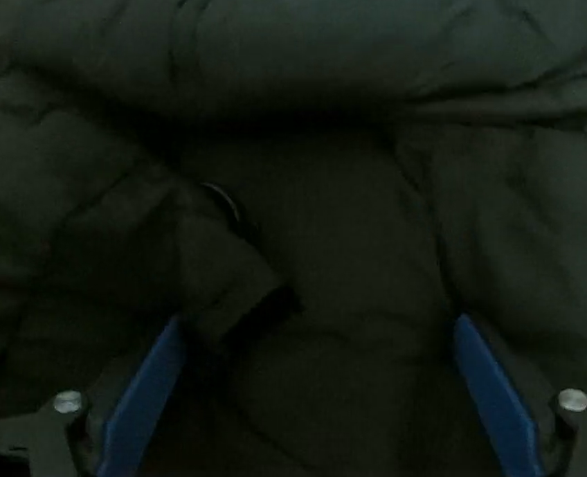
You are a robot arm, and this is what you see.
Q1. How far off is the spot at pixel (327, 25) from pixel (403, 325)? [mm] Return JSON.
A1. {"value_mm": 79}

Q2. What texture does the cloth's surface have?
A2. Wrinkled, with soft folds

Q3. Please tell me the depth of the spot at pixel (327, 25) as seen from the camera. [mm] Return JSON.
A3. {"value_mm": 100}

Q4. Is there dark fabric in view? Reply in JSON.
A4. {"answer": "yes"}

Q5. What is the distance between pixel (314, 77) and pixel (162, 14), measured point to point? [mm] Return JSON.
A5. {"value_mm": 49}

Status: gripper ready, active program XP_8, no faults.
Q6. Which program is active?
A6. XP_8

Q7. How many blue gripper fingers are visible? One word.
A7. Two

